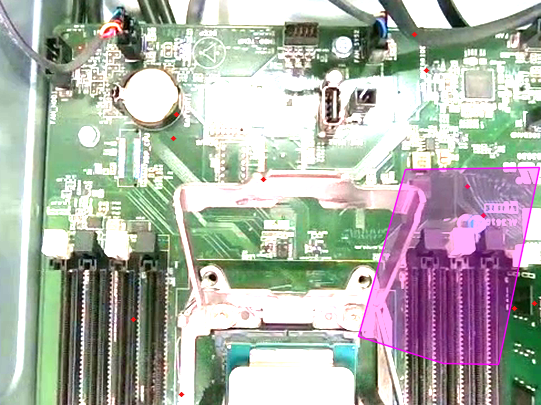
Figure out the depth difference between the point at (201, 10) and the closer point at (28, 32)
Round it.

3 cm.

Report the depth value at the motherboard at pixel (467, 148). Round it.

17 cm.

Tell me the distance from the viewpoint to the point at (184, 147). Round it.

17 cm.

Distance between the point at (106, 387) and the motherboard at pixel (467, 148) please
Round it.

16 cm.

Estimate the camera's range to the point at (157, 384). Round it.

16 cm.

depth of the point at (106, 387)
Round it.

15 cm.

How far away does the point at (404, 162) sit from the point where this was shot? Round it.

17 cm.

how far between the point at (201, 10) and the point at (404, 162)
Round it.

11 cm.

